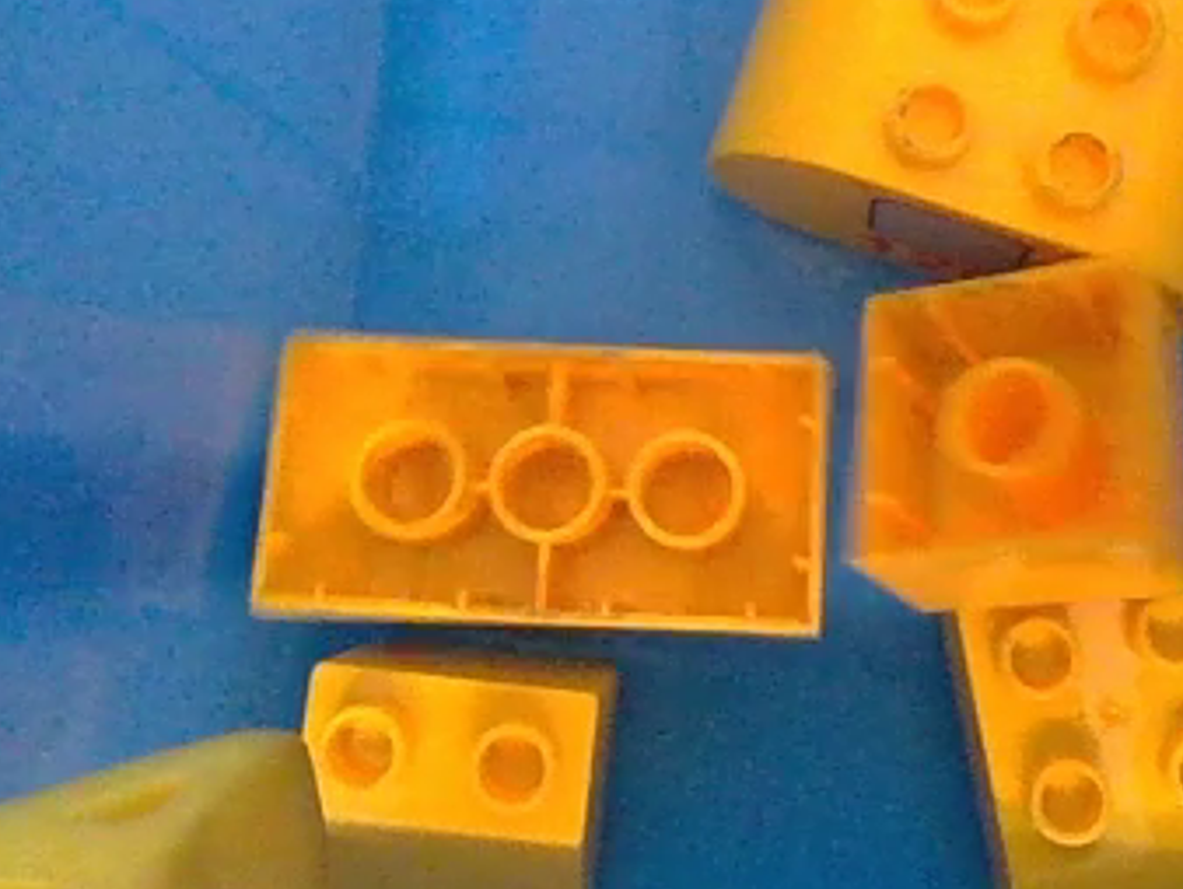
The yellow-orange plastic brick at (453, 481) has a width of 3.0 cm.
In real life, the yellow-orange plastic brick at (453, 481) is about 6.2 cm long.
